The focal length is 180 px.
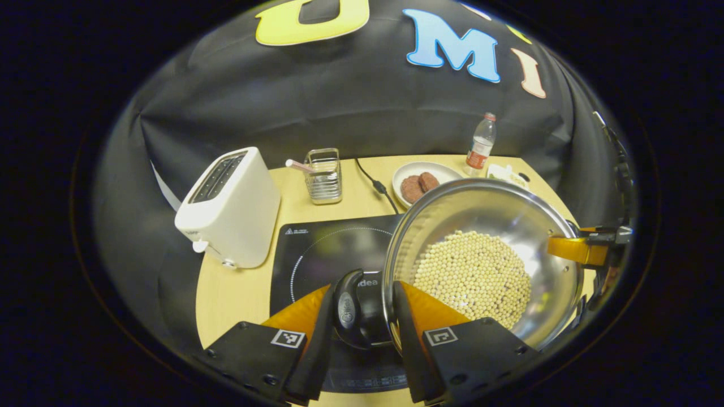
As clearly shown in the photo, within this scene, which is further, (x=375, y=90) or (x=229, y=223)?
(x=375, y=90)

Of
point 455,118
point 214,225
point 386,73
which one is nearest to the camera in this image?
point 214,225

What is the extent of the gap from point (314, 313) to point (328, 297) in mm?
24

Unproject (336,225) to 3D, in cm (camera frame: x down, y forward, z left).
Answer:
(4.1, 32.1, 4.5)

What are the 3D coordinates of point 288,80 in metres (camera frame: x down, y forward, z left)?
(-0.361, 0.323, 0.186)

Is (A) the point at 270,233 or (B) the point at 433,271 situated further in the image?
(A) the point at 270,233

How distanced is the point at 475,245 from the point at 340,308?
203mm

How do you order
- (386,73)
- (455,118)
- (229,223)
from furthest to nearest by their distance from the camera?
(455,118) > (386,73) > (229,223)

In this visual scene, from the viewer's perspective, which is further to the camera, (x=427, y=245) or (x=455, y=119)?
(x=455, y=119)

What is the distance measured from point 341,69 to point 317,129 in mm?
213

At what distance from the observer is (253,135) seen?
0.421 m

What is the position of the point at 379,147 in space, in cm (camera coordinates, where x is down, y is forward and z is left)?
(-20.9, 54.4, -5.6)

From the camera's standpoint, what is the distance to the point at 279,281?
0.244 m

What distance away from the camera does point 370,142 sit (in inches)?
20.66

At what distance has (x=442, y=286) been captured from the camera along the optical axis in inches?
7.05

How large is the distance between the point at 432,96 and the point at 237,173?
1.788 feet

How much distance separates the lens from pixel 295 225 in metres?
0.324

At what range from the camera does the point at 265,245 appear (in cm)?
32.3

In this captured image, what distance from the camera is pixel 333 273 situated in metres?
0.255

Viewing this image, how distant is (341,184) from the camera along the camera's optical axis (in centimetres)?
43.7

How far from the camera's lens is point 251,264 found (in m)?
0.292

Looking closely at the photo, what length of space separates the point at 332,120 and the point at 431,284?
49.0 cm

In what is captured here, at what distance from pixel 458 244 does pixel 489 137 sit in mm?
392
